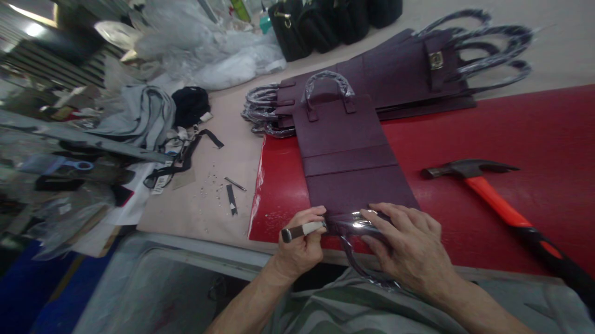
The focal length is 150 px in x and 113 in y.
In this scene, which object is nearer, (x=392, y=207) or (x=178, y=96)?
(x=392, y=207)

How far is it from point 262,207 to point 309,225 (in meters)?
0.162

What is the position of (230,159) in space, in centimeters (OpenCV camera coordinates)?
(-19.8, -3.3, 48.2)

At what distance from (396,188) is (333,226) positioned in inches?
5.89

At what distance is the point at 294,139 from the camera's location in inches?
15.66

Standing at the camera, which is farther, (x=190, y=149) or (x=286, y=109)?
(x=190, y=149)

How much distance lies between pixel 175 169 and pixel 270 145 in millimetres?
405

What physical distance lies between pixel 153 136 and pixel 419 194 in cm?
79.9

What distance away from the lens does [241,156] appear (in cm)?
47.3

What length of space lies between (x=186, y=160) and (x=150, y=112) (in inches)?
9.68

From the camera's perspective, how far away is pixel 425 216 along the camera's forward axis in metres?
0.220

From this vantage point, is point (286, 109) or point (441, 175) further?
point (286, 109)

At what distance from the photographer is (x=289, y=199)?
33.2cm

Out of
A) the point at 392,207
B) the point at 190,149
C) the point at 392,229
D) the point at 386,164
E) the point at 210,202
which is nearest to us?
the point at 392,229

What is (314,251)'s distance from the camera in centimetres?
22.5

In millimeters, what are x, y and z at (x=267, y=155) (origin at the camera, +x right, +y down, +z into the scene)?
(-64, -43, 407)

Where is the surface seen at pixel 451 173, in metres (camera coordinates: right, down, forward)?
(0.266, 0.014, 0.244)

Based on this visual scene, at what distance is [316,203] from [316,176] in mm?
78

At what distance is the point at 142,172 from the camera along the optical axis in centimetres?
53.7

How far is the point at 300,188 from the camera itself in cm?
33.5

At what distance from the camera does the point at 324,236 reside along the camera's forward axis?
10.93 inches

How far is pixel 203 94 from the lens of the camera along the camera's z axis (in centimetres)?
63.8

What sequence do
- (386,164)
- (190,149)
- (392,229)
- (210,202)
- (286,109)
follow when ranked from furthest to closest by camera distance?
1. (190,149)
2. (210,202)
3. (286,109)
4. (386,164)
5. (392,229)
